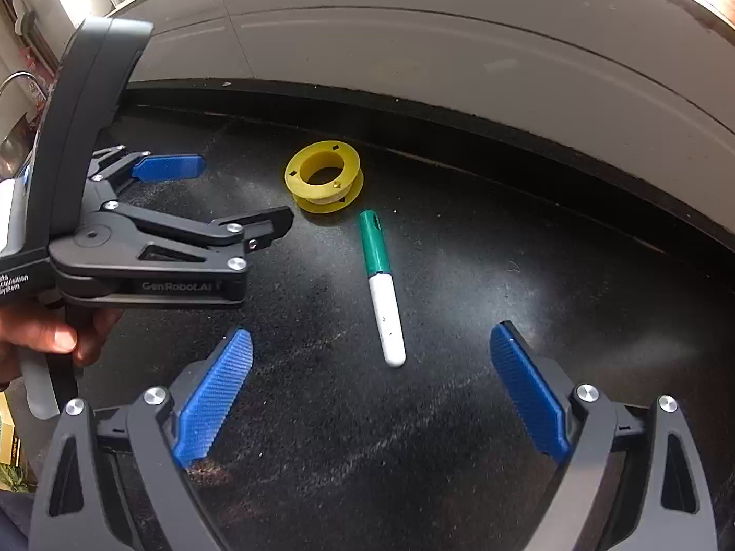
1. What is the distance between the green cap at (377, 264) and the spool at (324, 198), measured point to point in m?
0.060 m
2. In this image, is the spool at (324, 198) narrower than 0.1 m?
Yes
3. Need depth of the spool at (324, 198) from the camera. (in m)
0.215 m
